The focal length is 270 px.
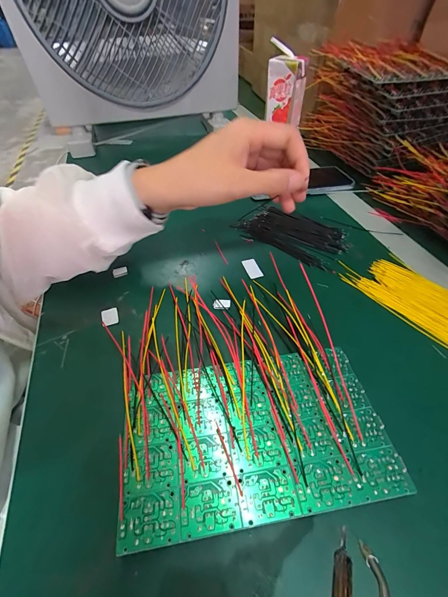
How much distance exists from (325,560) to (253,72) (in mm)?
1133

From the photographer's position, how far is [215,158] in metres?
0.199

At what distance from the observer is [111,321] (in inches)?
10.31

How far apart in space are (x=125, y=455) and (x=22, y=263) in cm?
20.4

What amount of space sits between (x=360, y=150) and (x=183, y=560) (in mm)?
537

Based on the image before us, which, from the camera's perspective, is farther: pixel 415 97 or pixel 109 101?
pixel 109 101

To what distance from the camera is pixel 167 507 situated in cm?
15.8

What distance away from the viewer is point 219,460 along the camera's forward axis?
173 millimetres

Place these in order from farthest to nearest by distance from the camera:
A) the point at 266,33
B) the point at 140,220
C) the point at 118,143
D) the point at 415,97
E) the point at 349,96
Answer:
the point at 266,33 > the point at 118,143 > the point at 349,96 > the point at 415,97 > the point at 140,220

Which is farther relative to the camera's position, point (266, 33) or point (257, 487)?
point (266, 33)

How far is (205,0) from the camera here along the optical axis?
20.25 inches

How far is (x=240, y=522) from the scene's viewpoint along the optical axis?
0.152 meters

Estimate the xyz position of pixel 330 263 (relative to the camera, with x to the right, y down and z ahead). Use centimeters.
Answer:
(12.2, -4.0, 31.1)

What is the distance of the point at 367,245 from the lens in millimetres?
330

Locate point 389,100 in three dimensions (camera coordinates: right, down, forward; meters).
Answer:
(0.209, -0.251, 0.347)

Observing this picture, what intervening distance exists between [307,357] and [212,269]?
0.476 feet

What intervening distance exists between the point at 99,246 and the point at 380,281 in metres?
0.285

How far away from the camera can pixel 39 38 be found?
428 millimetres

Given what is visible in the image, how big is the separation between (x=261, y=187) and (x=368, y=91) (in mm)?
300

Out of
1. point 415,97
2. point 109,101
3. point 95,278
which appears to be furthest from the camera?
point 109,101

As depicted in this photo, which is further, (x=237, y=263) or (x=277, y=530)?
(x=237, y=263)

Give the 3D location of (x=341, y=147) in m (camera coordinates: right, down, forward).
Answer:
(0.200, -0.259, 0.468)

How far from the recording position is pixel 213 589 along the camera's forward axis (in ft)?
0.477
